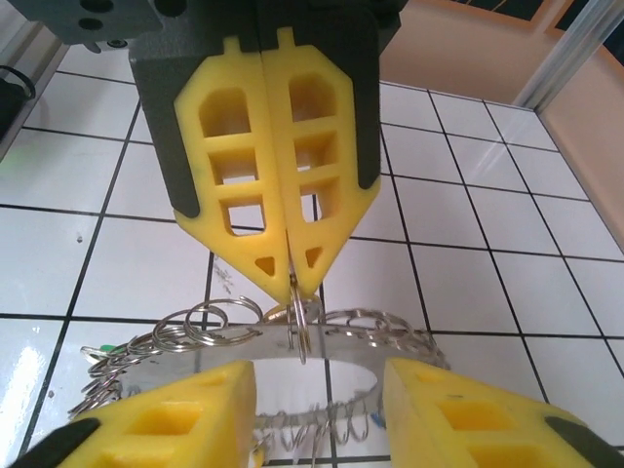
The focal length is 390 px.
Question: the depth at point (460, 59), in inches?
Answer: approximately 24.7 inches

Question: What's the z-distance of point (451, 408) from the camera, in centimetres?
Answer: approximately 7.0 centimetres

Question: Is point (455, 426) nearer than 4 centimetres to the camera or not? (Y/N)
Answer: N

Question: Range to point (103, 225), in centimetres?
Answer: approximately 33.9 centimetres

